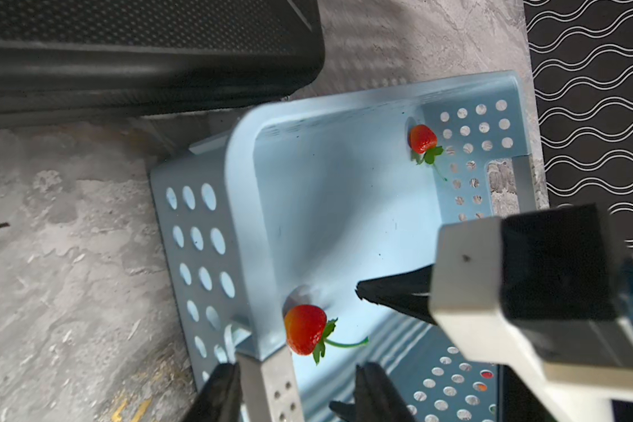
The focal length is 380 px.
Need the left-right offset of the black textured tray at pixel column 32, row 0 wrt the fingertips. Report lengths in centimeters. Close to 6 cm to the left.
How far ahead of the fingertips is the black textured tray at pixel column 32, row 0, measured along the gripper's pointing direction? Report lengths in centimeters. 4 cm.
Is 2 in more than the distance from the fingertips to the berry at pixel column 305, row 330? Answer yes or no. no
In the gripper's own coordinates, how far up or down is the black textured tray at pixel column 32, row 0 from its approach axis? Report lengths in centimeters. It's 8 cm up in the gripper's frame.
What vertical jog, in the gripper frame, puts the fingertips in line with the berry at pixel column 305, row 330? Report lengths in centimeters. Go 8 cm down.
